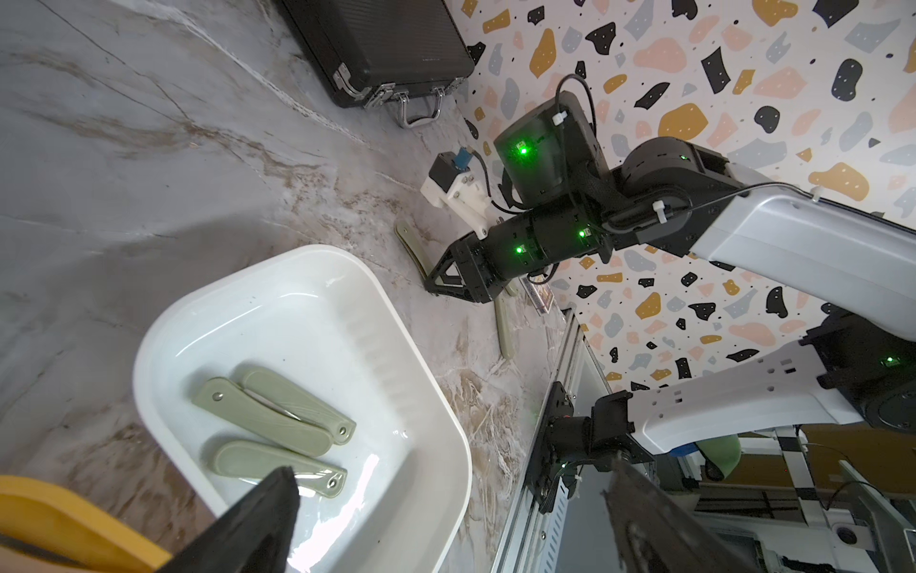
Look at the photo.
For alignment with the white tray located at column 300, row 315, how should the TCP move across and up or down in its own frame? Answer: 132 millimetres left, then 50 millimetres down
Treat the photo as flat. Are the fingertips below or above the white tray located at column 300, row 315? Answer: below
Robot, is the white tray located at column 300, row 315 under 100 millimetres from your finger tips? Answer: nope
